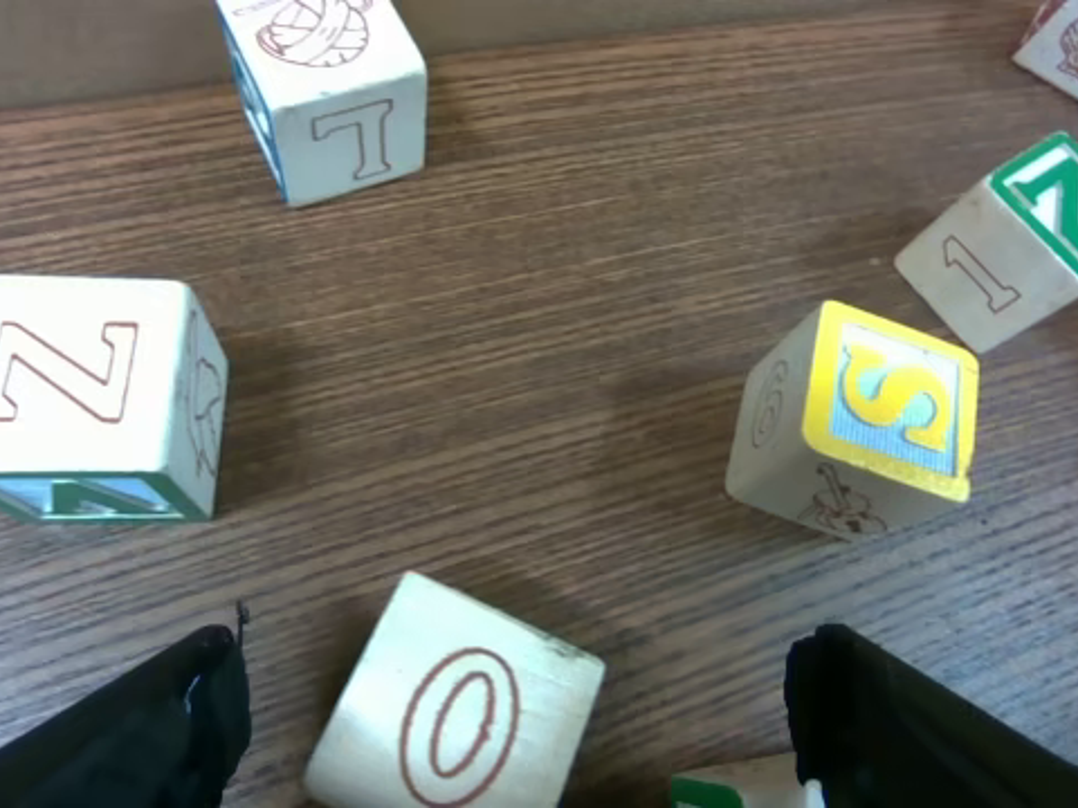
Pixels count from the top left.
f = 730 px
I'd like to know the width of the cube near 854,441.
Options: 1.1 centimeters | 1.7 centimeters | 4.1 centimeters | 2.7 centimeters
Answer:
4.1 centimeters
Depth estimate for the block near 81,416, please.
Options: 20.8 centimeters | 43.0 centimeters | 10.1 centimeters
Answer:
10.1 centimeters
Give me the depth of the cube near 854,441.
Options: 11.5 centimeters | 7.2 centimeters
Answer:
11.5 centimeters
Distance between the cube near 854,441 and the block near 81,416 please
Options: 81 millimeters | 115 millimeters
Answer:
115 millimeters
